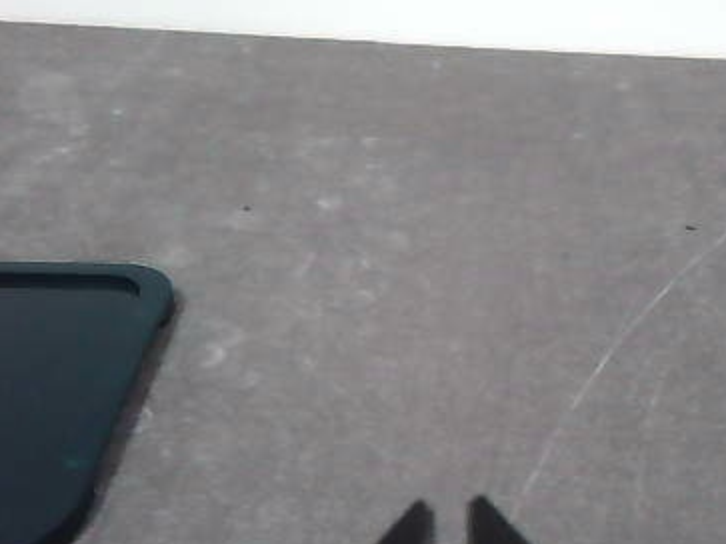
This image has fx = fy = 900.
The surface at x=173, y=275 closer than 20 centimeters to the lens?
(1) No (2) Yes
1
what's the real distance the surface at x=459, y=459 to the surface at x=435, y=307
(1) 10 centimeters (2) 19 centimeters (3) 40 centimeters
1
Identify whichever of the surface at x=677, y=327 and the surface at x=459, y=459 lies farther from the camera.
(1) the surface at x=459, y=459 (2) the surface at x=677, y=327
2
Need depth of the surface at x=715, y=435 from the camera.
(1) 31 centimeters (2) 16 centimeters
1
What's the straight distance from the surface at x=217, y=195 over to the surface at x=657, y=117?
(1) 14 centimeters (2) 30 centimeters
2
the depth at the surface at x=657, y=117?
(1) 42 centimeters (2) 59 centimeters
2
